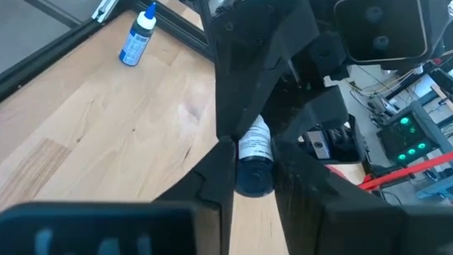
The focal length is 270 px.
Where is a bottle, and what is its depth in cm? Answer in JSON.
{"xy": [140, 34], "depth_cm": 42.5}
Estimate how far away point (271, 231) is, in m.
0.40
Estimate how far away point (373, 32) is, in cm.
15.9
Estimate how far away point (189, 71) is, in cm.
55.3
